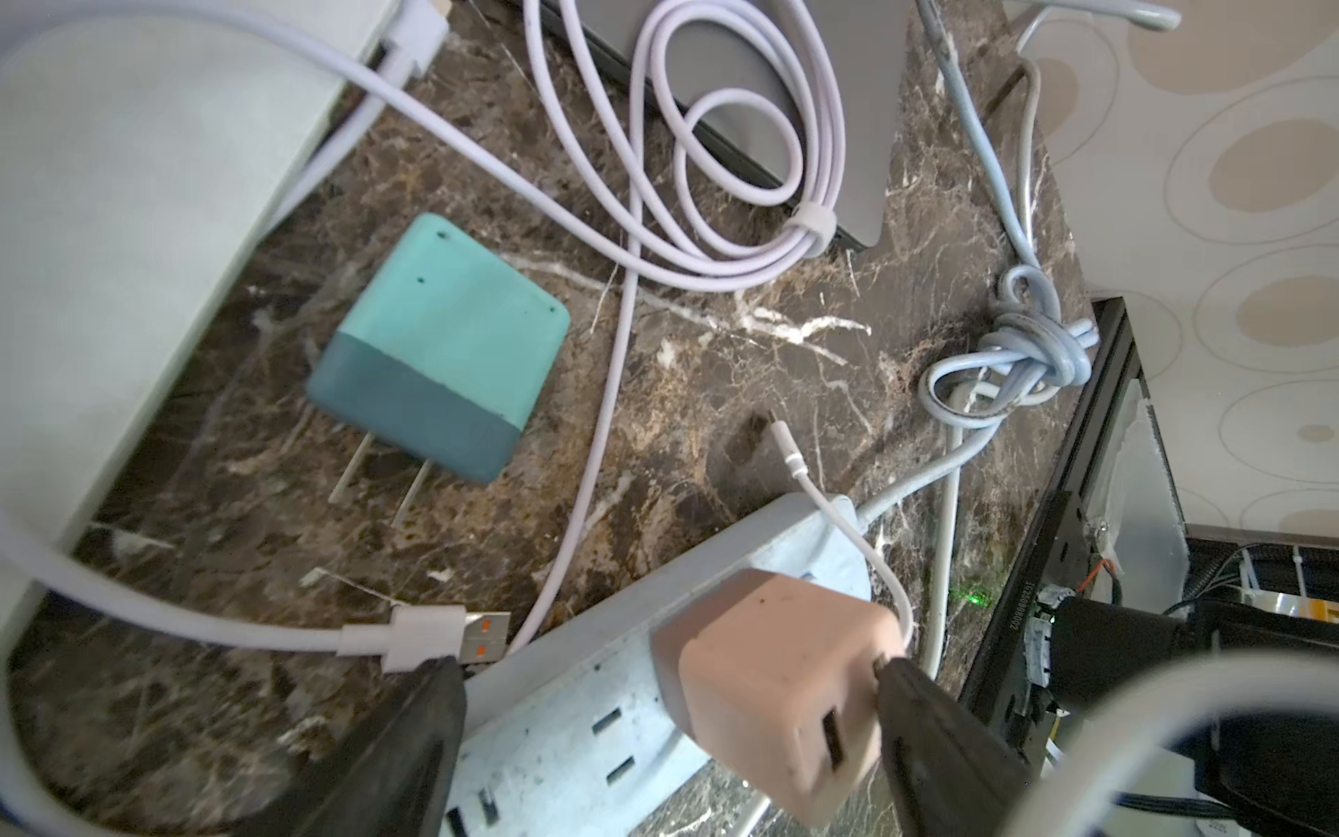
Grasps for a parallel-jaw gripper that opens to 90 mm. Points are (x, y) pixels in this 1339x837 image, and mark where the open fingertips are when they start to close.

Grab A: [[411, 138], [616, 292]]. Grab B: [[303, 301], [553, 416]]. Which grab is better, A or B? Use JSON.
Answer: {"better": "B", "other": "misses"}

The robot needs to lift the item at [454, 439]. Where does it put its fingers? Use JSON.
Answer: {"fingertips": [[309, 283], [553, 425]]}

